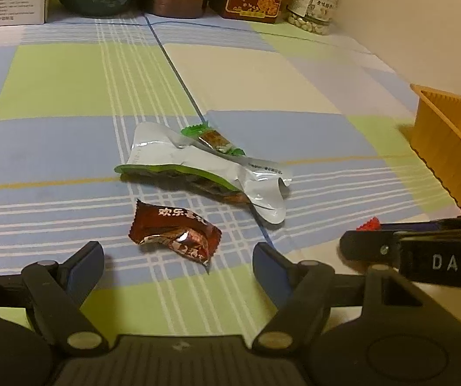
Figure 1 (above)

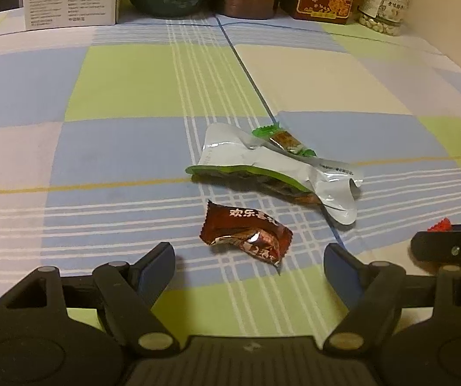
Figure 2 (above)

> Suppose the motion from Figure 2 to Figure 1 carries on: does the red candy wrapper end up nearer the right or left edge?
left
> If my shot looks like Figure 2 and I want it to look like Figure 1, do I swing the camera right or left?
right
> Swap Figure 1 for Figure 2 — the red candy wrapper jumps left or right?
right
